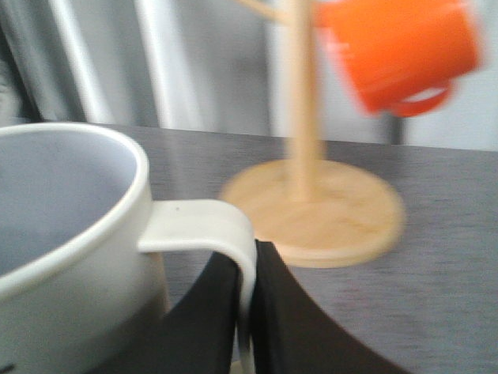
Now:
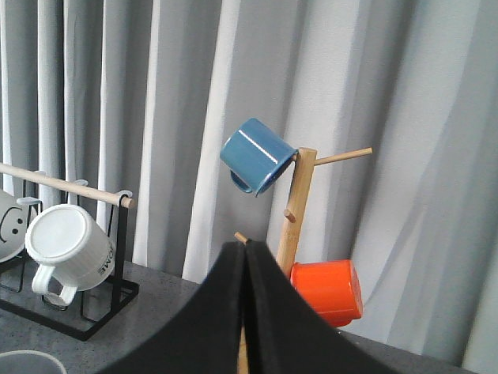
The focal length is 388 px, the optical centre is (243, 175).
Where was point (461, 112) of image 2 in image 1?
out of view
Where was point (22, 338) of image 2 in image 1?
out of view
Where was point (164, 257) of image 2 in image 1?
[135, 106]
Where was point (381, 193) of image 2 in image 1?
out of view
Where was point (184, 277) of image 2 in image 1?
[168, 126]
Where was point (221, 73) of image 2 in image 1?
out of view
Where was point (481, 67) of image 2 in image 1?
out of view
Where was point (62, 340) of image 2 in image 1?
out of view
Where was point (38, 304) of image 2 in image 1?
out of view
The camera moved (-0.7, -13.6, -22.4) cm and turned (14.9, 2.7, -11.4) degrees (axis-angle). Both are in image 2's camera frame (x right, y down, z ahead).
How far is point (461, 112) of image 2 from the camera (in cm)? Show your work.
In image 1: out of view, so can't triangulate
Estimated depth ≈ 48.5 cm
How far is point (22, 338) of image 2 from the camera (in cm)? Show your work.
In image 1: out of view, so can't triangulate
Estimated depth ≈ 48.5 cm
